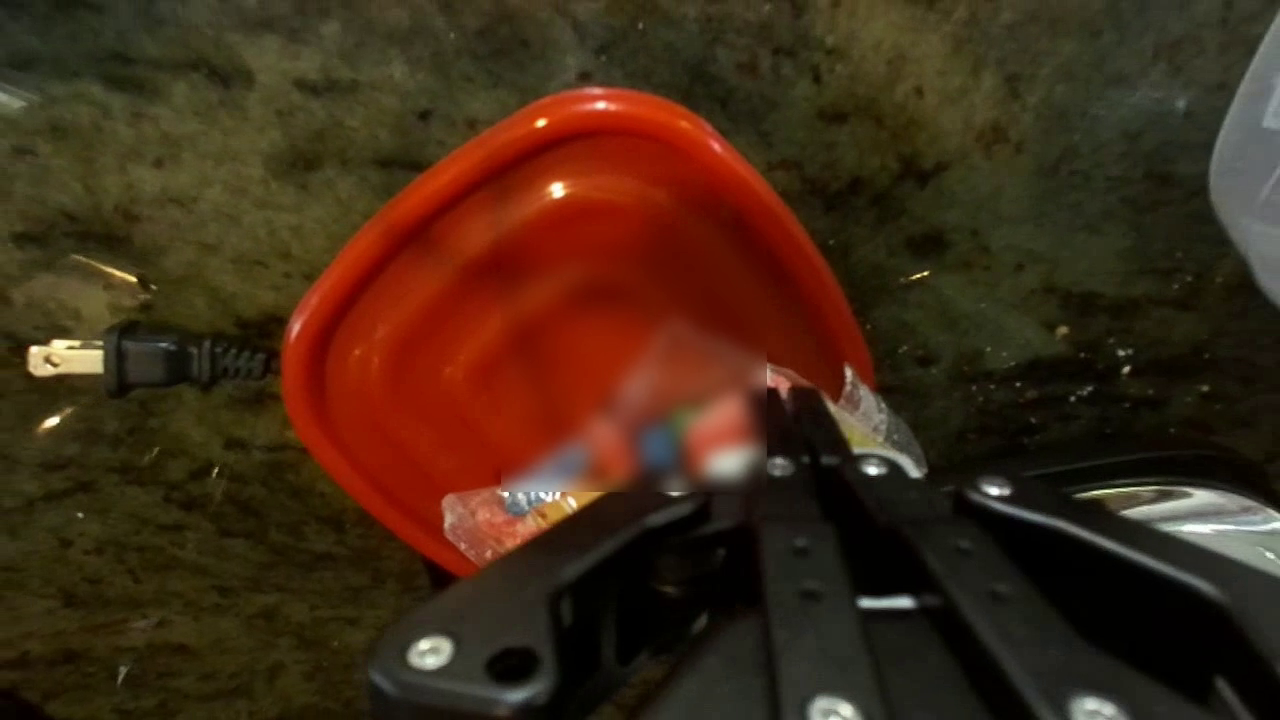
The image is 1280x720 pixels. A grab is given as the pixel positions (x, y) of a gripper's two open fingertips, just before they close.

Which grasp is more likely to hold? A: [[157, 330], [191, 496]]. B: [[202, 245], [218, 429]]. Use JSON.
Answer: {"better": "B", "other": "finger_hits_object"}

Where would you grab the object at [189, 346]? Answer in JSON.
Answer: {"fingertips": [[198, 281], [221, 399]]}

